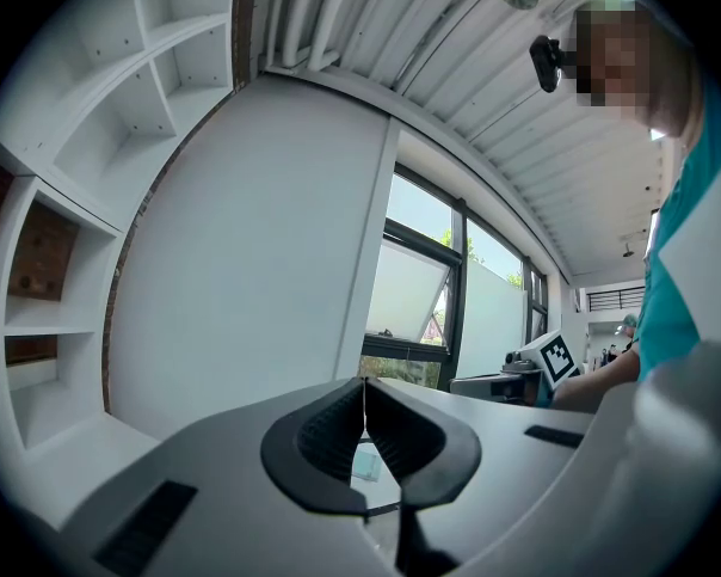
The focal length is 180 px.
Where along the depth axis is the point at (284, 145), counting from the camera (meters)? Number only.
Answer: 0.763
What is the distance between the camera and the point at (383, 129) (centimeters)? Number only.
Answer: 103.2
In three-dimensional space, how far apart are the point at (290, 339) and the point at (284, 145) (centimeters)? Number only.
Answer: 96.7
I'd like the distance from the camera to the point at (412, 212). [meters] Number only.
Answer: 1.473
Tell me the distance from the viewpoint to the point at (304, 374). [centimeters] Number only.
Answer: 68.4
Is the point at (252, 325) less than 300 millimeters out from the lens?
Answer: No.
